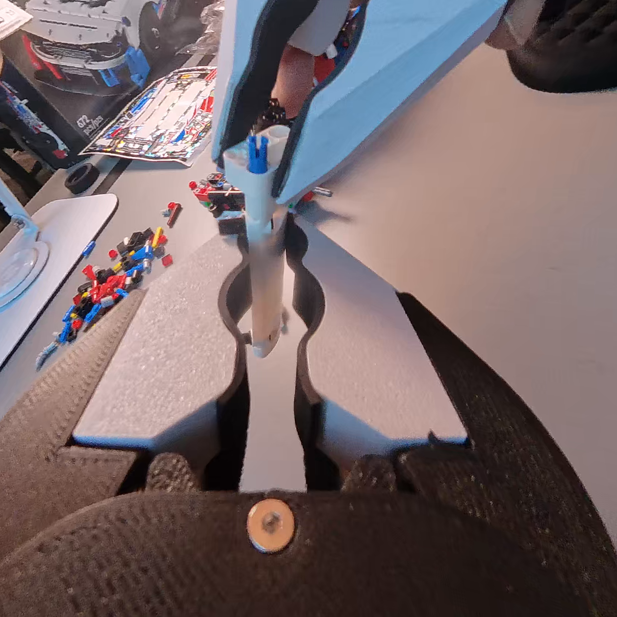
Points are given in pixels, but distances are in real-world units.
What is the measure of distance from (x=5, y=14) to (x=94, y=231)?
235mm

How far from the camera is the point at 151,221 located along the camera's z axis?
347mm

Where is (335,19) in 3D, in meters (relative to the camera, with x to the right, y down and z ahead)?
(0.009, -0.098, 0.121)

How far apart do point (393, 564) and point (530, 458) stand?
0.100ft

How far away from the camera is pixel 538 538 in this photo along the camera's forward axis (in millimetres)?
61

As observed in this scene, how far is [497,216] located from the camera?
216 millimetres

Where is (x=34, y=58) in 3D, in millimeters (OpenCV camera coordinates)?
(-328, -299, 404)

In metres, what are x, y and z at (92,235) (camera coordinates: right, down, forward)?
(-0.218, -0.076, 0.369)

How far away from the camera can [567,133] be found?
0.742 feet

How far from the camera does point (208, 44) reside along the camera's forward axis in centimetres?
50.9

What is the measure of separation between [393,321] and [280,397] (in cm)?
13.1

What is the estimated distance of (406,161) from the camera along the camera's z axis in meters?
0.26

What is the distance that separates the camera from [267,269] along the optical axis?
0.410 ft

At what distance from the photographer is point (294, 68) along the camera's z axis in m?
0.14

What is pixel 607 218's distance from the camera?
0.19 m
